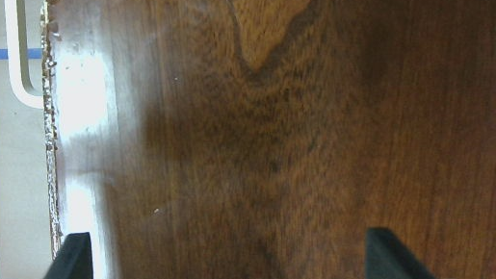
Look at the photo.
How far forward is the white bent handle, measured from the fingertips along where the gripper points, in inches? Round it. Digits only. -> 5
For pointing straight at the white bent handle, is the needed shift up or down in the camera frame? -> up
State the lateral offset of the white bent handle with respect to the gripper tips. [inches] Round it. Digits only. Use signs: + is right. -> -5
